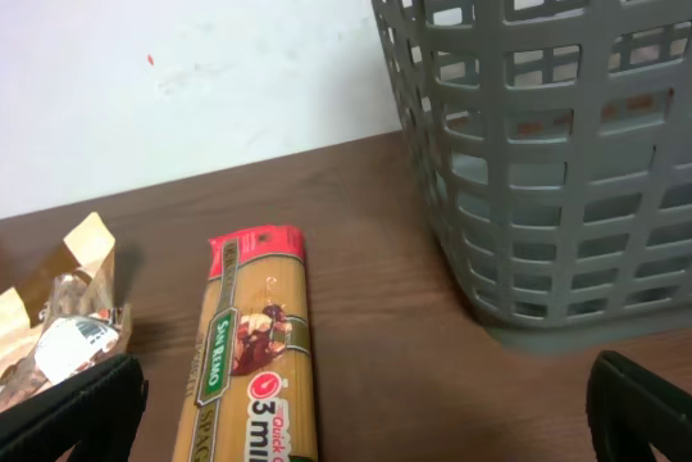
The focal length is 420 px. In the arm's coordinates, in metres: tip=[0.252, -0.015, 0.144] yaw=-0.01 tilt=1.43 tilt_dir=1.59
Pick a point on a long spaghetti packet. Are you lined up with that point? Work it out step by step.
Long spaghetti packet: pixel (255, 345)
Going straight down, the gripper lands: below the image
Offset right in the image ≈ -0.082 m
Offset up in the image ≈ 0.124 m
Image right, in the arm's axes = (cos(yaw), sin(yaw)) = (cos(-0.01), sin(-0.01)) = (1.000, -0.010)
Image up, in the arm's axes = (-sin(yaw), cos(yaw)) = (0.010, 1.000)
Move = offset right × image right + offset up × image up = -0.082 × (1.000, -0.010) + 0.124 × (0.010, 1.000) = (-0.081, 0.125) m
New position = tip + move = (0.252, -0.015) + (-0.081, 0.125) = (0.171, 0.110) m
Length of the move = √((-0.081)² + 0.125²) = 0.149 m
Lined up (within 0.02 m)? 0.149 ≥ 0.02, so no
